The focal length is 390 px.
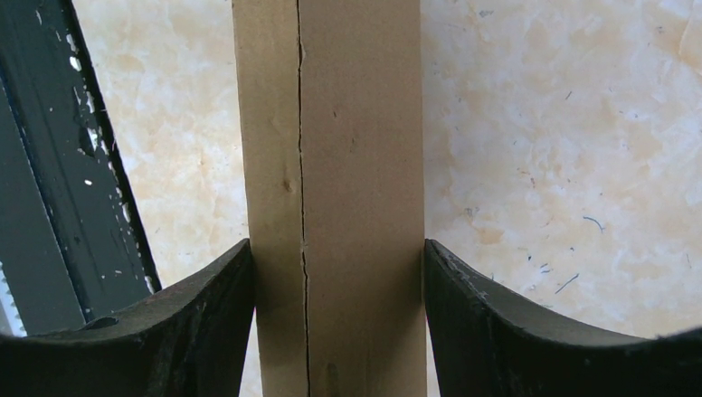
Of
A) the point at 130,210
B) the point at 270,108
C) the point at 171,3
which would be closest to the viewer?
the point at 270,108

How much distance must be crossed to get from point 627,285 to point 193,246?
362 mm

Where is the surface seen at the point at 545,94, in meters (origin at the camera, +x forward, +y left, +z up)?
(0.302, -0.152, 0.081)

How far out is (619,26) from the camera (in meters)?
0.29

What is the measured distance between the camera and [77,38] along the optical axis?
307 millimetres

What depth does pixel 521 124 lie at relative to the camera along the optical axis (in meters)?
0.31

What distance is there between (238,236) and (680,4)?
0.39 metres

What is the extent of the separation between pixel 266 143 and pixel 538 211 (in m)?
0.26

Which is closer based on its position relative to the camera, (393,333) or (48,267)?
(393,333)

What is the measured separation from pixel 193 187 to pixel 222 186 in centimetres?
2.4

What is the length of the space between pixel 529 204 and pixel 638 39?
0.15 metres

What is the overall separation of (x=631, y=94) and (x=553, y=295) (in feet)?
0.56

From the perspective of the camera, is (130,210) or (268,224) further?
(130,210)

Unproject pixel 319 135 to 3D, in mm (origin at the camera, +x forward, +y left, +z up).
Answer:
(115, 9, 19)

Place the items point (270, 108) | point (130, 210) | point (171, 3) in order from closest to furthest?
point (270, 108), point (171, 3), point (130, 210)

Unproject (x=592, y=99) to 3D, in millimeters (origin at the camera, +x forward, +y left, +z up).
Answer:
(302, -189, 77)

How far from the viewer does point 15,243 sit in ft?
1.06

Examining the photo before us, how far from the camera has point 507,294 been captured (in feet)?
0.31

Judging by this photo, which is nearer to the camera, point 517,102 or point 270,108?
point 270,108

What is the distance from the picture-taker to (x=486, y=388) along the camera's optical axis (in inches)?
3.22

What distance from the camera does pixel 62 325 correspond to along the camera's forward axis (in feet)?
1.09

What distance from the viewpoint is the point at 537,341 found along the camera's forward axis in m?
0.06

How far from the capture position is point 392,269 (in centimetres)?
12.9
